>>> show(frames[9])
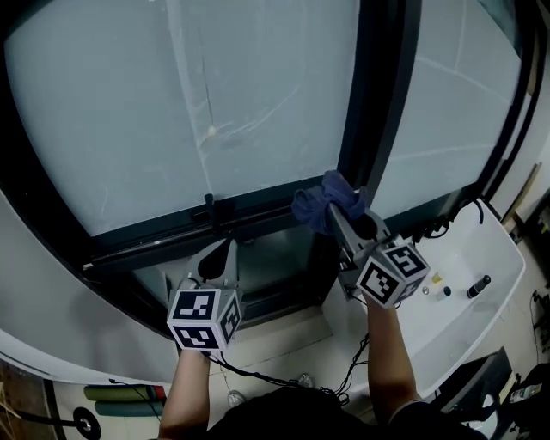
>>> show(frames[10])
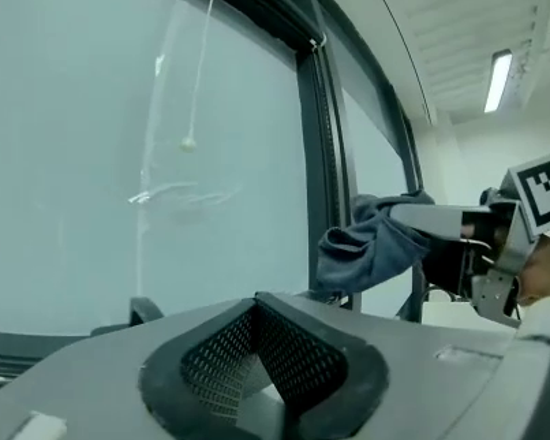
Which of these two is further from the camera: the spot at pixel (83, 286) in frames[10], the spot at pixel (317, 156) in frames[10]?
The spot at pixel (317, 156) in frames[10].

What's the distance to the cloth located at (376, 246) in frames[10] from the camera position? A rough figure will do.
0.23 metres.

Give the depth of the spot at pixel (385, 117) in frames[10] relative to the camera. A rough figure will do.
1.45 metres.

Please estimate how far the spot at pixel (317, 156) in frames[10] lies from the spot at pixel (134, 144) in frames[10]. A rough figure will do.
0.42 metres.

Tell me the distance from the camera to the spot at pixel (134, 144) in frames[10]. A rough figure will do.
0.24 metres.

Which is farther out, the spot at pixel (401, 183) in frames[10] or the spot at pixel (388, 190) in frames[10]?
The spot at pixel (401, 183) in frames[10].

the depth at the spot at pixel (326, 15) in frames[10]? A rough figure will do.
0.94 metres.

